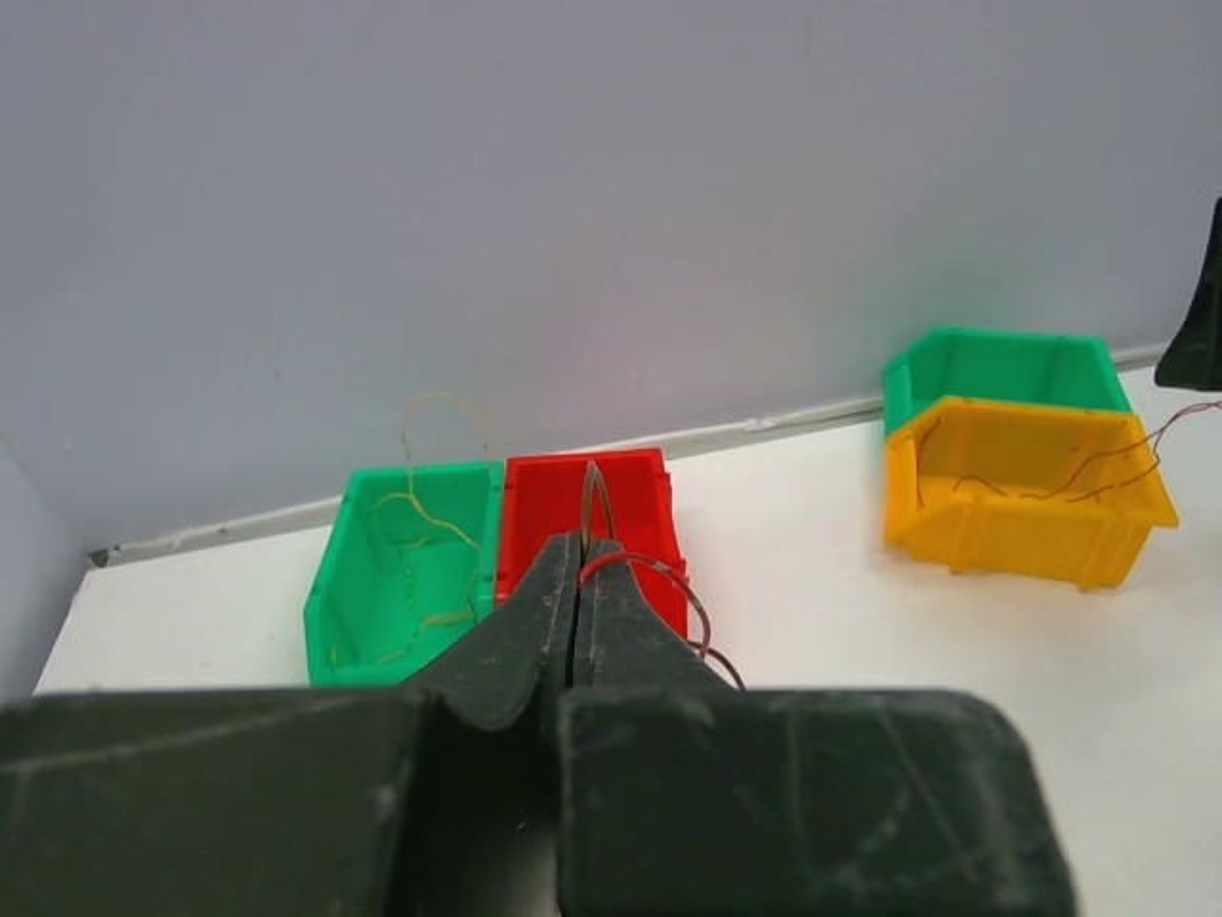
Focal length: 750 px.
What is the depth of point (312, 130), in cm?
49.7
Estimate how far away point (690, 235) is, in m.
0.606
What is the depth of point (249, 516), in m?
0.676
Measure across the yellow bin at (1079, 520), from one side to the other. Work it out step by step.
Real span ≈ 13.2 cm
Edges: (1024, 574), (1038, 407)
Span in the image = sqrt((1038 - 1024)^2 + (574 - 407)^2) = 168 px
